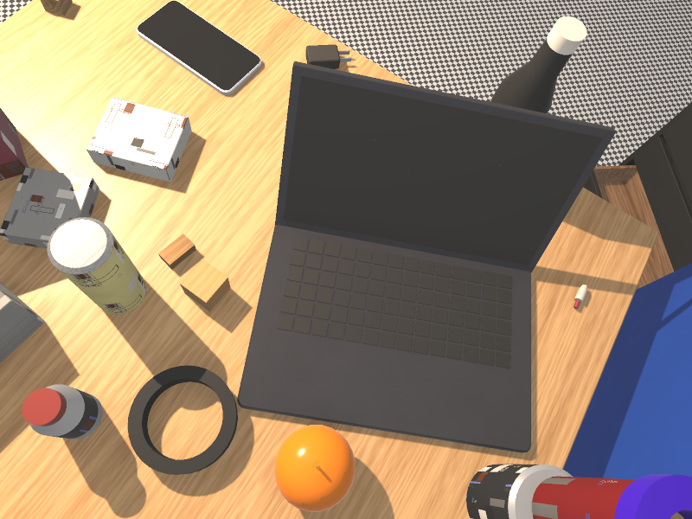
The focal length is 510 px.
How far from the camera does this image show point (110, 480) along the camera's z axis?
0.493m

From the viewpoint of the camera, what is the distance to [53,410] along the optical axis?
1.400ft

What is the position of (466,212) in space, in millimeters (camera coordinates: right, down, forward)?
(134, -52, 570)

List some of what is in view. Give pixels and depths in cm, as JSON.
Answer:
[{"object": "block", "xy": [205, 285], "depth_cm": 54.0}, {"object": "bottle", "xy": [62, 412], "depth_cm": 43.4}, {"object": "can", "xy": [97, 265], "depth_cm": 43.5}]

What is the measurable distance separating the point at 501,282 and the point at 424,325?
0.112 metres

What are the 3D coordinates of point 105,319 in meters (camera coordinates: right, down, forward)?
(-0.257, 0.064, 0.547)

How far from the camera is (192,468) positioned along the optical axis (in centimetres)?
48.5

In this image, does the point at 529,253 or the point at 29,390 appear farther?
the point at 529,253

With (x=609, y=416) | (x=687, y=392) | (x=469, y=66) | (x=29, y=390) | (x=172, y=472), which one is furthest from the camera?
(x=469, y=66)

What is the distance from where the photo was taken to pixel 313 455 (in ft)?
1.510

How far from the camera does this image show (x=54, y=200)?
560 mm

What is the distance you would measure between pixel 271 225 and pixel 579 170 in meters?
0.343

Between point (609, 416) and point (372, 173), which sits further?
point (609, 416)

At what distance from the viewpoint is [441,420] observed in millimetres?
543

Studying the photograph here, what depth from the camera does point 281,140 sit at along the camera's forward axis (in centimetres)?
65.8

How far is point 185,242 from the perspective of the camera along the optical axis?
1.888 feet

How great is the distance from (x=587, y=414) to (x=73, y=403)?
65.0 centimetres

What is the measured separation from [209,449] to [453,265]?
335 mm
